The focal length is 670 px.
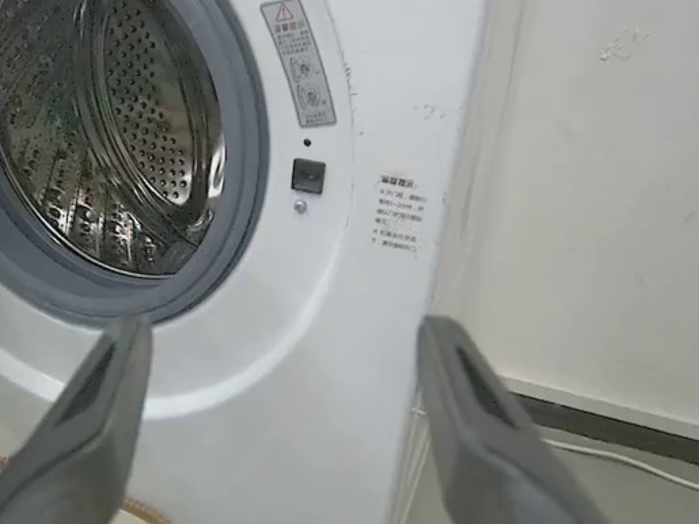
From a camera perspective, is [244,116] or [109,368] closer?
[109,368]

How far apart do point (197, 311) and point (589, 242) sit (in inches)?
23.83

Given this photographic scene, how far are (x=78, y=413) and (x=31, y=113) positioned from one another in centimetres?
69.9

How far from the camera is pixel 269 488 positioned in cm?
53.6

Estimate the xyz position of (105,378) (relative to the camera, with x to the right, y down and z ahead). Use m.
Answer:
(-0.035, 0.017, 0.093)

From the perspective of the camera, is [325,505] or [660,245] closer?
[325,505]

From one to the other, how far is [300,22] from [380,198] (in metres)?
0.12

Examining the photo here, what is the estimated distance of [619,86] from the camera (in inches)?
33.99

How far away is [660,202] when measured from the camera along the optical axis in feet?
2.94

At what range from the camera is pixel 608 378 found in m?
0.99

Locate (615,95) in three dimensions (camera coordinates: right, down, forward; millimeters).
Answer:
(320, -202, 868)

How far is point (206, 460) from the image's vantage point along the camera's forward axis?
545mm

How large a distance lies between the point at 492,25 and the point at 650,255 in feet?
2.05

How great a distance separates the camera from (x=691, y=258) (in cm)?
90.8

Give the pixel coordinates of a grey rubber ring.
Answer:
(242, 126)

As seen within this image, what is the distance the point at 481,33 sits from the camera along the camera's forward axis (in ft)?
1.25

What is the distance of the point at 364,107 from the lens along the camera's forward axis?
0.41m

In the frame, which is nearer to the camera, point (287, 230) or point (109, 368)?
point (109, 368)
